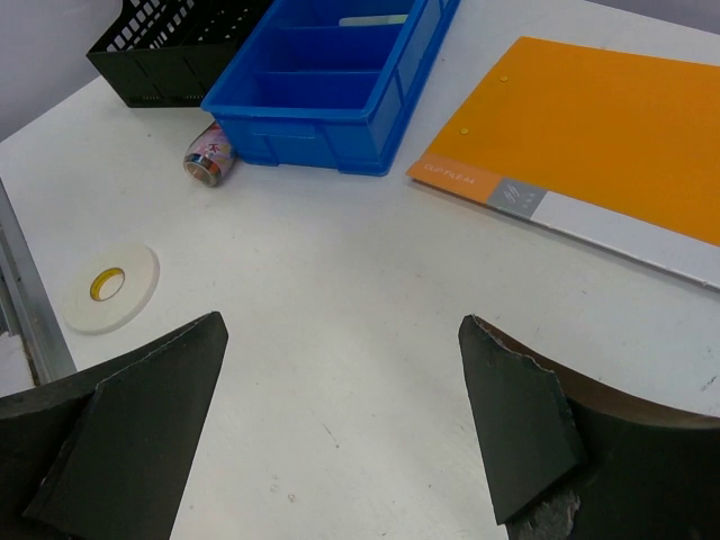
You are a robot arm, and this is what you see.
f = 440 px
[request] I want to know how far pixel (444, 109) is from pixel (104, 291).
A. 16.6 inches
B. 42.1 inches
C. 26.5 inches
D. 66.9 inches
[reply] A
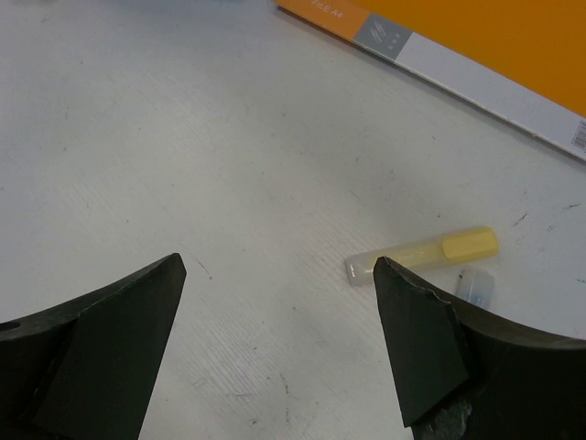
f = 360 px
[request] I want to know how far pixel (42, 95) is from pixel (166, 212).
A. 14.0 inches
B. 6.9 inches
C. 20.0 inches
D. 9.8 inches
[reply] B
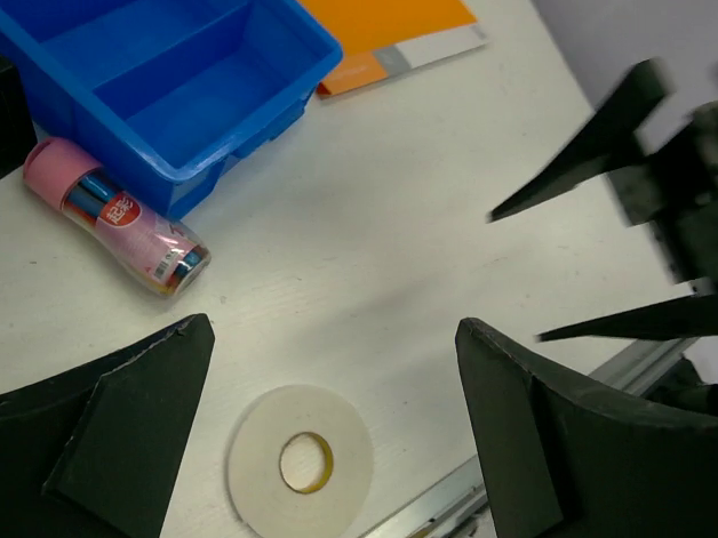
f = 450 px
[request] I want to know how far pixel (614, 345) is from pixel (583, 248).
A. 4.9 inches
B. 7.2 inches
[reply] A
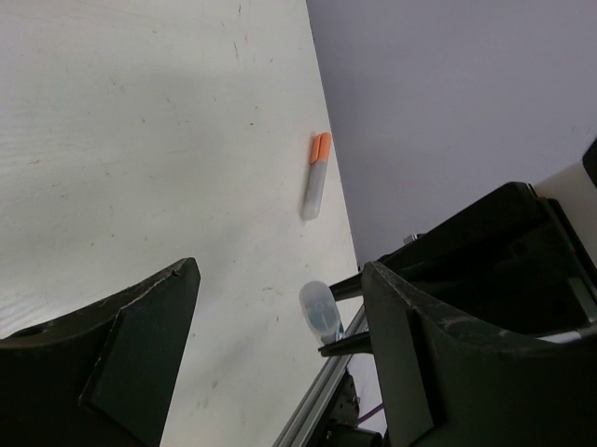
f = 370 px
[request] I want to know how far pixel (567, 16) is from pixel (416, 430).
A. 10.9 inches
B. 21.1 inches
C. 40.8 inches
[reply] B
